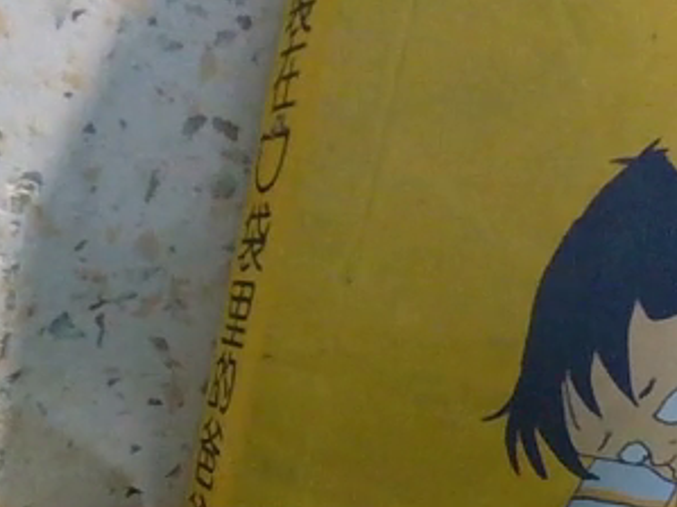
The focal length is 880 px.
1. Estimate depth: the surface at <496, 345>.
Approximately 8.9 centimetres.
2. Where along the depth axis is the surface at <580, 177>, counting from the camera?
Approximately 8.9 centimetres.
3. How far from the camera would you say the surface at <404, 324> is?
Approximately 8.5 centimetres.
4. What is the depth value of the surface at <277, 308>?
Approximately 8.1 centimetres.
